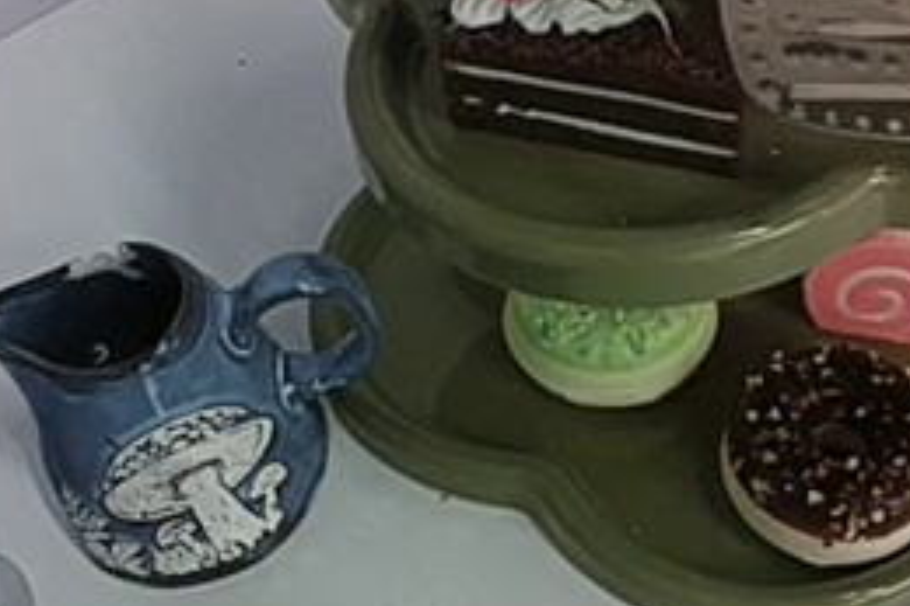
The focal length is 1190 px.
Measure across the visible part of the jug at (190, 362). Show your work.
Actual span ≈ 10.3 cm
Edge pixels: (131, 243), (280, 541)
Span in pixels = √((280 - 131)² + (541 - 243)²) = 333 px
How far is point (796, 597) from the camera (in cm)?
32.4
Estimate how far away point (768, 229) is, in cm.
23.6
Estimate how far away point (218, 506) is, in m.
0.353
